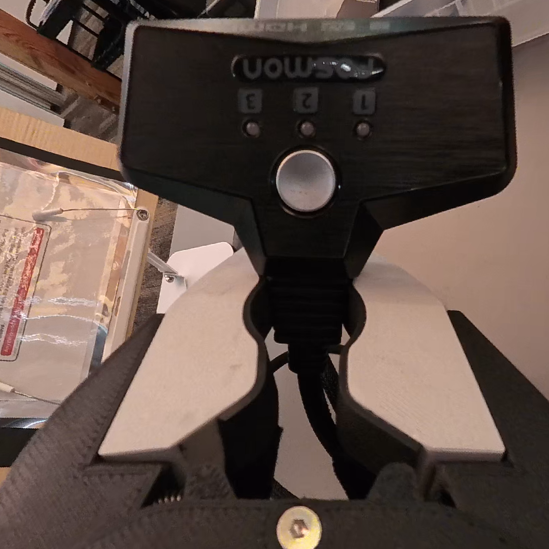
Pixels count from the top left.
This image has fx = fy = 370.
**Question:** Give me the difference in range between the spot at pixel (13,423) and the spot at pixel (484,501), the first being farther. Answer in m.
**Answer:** 0.293 metres

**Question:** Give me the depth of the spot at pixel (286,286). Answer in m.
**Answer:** 0.105 metres

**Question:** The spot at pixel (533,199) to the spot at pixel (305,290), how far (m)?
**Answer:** 0.262 metres

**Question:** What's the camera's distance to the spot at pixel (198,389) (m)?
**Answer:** 0.075 metres

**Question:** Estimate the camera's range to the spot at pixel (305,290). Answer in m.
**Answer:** 0.104 metres

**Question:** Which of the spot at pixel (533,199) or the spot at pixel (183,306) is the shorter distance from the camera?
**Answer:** the spot at pixel (183,306)

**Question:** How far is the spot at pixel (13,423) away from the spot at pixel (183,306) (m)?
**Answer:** 0.339 metres

